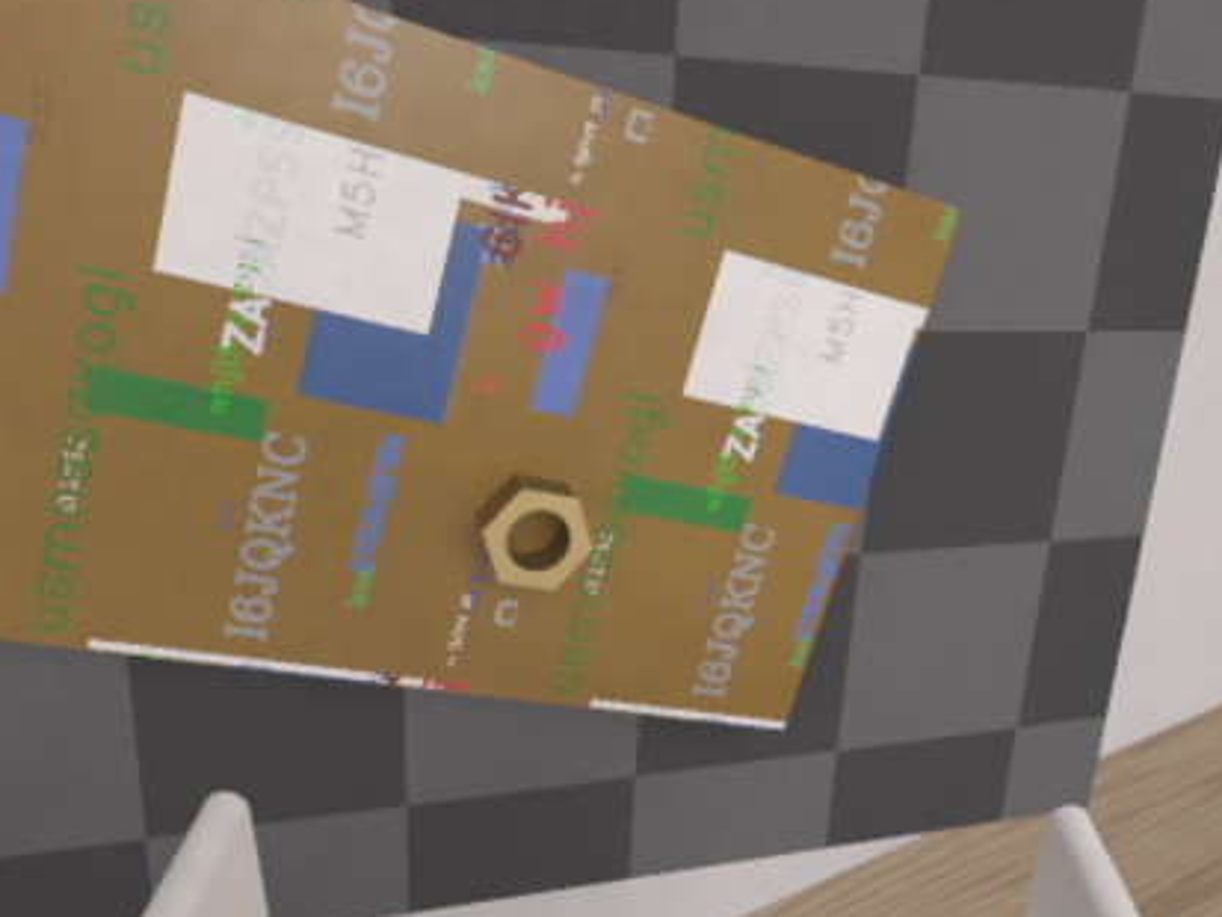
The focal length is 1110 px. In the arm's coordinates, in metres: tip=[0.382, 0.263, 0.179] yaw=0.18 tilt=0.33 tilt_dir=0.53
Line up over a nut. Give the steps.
Nut: pixel (548, 557)
Spot straight below the gripper: (516, 591)
Gap right in the image ~ 0.006 m
Gap up in the image ~ 0.009 m
Image right, in the arm's axes = (cos(yaw), sin(yaw)) = (cos(0.18), sin(0.18)) = (0.984, 0.179)
Image up, in the arm's axes = (-sin(yaw), cos(yaw)) = (-0.179, 0.984)
Move = gap right * image right + gap up * image up = 0.006 * (0.984, 0.179) + 0.009 * (-0.179, 0.984) = (0.004, 0.010) m
Goal = tip + move = (0.382, 0.263) + (0.004, 0.010) = (0.386, 0.273) m
Distance to move = sqrt(0.004**2 + 0.010**2) = 0.011 m
Lined up to begin with (within 0.02 m)? 0.011 < 0.02, so yes
